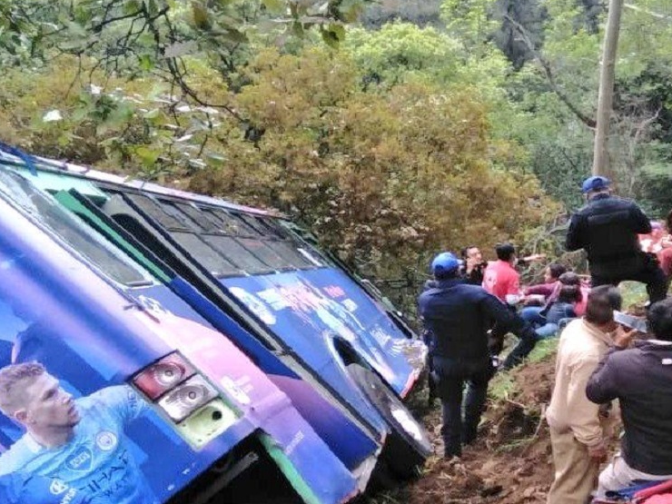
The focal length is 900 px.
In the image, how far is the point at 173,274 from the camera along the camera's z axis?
4.64 meters

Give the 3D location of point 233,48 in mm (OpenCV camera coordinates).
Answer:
(-453, -908, 4119)

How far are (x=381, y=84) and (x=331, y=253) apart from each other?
1238 cm

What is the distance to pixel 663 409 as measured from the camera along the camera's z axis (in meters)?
3.47

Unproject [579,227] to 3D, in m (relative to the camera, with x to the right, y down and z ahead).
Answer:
(1.68, -0.17, 6.13)

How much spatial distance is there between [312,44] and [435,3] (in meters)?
28.5

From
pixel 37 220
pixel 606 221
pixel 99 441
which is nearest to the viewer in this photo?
pixel 99 441

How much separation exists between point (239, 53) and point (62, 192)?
47.5 inches

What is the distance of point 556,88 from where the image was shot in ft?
51.5

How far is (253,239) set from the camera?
28.3ft

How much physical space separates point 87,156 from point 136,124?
371 centimetres

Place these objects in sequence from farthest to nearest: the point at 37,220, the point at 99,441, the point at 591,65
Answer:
the point at 591,65, the point at 37,220, the point at 99,441

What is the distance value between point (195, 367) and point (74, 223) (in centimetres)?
123

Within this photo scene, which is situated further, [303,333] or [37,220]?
[303,333]

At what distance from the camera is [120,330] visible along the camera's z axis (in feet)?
11.8

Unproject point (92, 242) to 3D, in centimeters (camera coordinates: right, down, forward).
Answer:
(-114, -4, 437)

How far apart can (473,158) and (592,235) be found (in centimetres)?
944

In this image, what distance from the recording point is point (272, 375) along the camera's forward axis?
14.3 feet

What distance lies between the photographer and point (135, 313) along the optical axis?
372 cm

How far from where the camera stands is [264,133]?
49.2 feet

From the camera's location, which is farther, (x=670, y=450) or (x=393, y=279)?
(x=393, y=279)

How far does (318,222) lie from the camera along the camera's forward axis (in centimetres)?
1507
